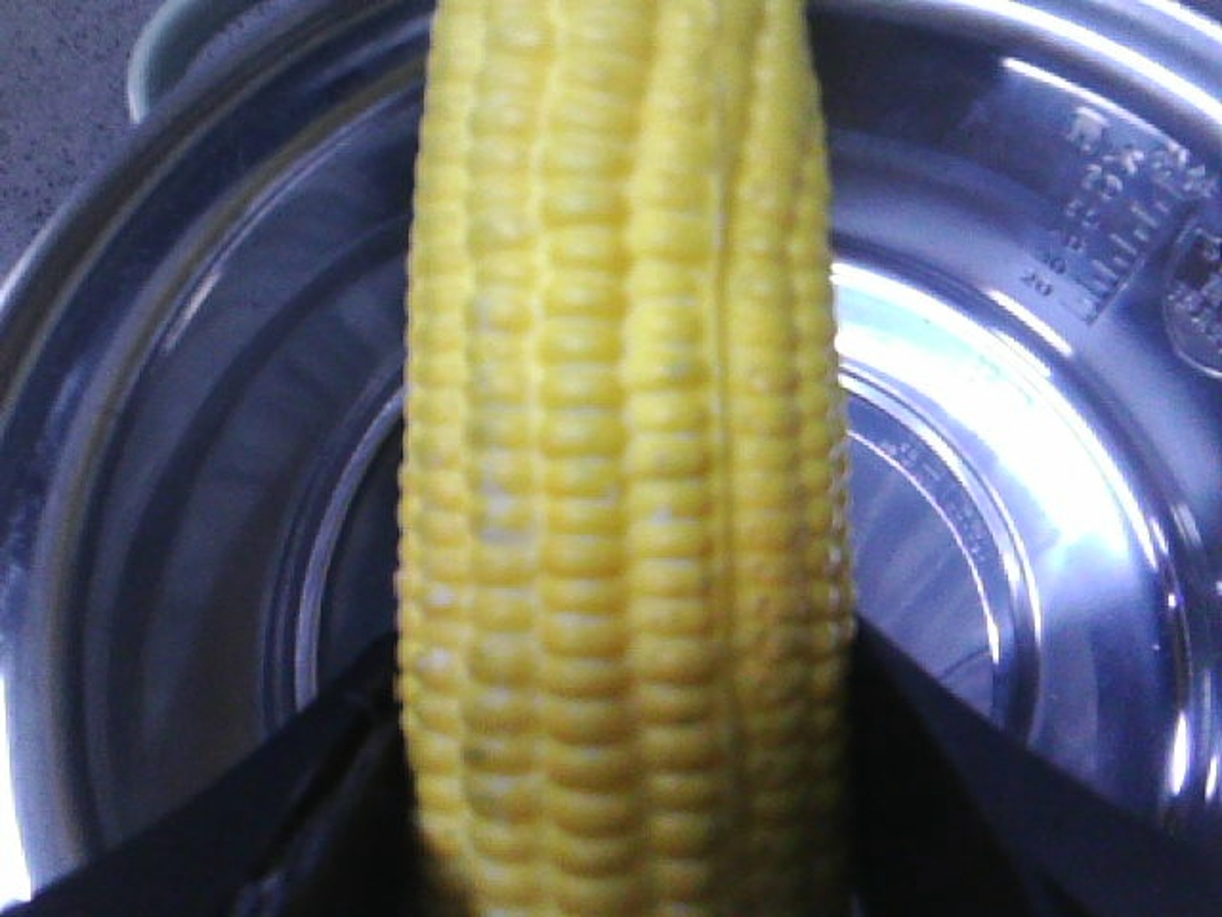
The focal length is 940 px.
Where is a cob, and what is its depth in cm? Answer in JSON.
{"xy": [621, 478], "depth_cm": 7.8}
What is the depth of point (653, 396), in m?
0.079
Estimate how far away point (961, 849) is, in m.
0.068
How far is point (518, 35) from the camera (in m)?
0.084
